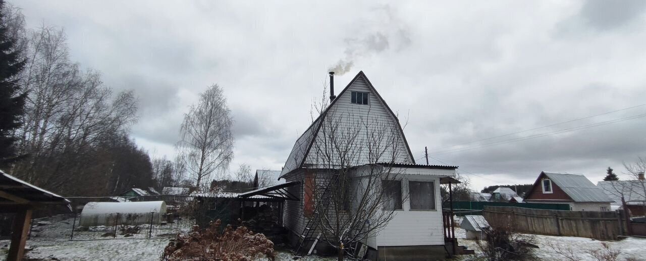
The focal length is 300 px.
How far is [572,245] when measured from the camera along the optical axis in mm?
14211

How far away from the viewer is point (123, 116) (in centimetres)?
2203

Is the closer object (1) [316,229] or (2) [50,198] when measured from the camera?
(2) [50,198]

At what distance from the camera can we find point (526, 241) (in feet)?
36.4

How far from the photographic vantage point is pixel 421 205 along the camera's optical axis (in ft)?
37.2

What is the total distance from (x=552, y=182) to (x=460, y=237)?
20.4m

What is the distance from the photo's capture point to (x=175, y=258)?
6066 millimetres

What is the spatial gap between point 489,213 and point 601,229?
637 cm

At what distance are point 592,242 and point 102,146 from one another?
30103mm

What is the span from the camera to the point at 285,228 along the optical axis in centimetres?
1644

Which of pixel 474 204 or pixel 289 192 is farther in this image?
pixel 474 204

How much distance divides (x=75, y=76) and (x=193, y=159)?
9.08 m

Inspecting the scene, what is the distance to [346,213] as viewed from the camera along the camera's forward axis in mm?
7910

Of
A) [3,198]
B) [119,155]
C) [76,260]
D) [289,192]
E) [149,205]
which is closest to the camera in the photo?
[3,198]

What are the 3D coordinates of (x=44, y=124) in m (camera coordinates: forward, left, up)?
(17.72, 16.30, 0.35)

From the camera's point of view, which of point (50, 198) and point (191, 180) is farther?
point (191, 180)

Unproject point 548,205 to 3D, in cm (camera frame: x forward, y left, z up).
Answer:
(2520, -1873, -621)

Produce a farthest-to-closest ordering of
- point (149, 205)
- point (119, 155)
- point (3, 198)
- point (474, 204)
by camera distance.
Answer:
point (119, 155) > point (474, 204) > point (149, 205) > point (3, 198)

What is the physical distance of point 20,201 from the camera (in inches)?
257

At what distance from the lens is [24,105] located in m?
15.9

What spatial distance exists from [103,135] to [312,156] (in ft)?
55.6

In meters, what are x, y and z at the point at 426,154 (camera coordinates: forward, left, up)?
(30.06, -10.23, -2.40)

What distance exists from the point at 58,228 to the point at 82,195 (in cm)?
434
